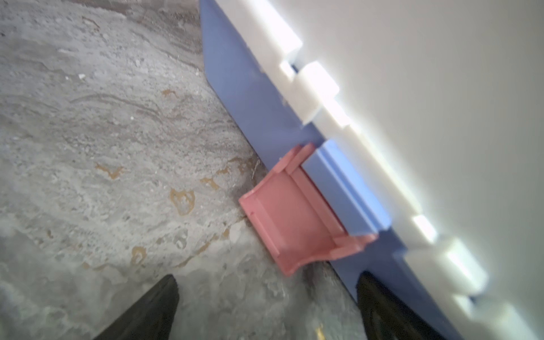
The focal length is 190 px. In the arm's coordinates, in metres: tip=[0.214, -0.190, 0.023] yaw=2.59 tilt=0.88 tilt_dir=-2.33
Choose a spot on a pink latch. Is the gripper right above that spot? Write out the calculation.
Pink latch: pixel (303, 234)
Spot straight below the gripper: (257, 281)
Offset right in the picture ~ 0.016 m
Offset up in the picture ~ 0.022 m
Picture right, in the arm's axes = (cos(yaw), sin(yaw)) = (cos(2.59), sin(2.59)) = (-0.852, 0.524)
Picture up, in the arm's axes = (-sin(yaw), cos(yaw)) = (-0.524, -0.852)
Move = offset right * picture right + offset up * picture up = 0.016 * (-0.852, 0.524) + 0.022 * (-0.524, -0.852) = (-0.025, -0.010) m
Goal = tip + move = (0.214, -0.190) + (-0.025, -0.010) = (0.189, -0.200) m
Length of the move = sqrt((-0.025)**2 + (-0.010)**2) = 0.027 m
Lined up (within 0.02 m)? 0.027 >= 0.02, so no
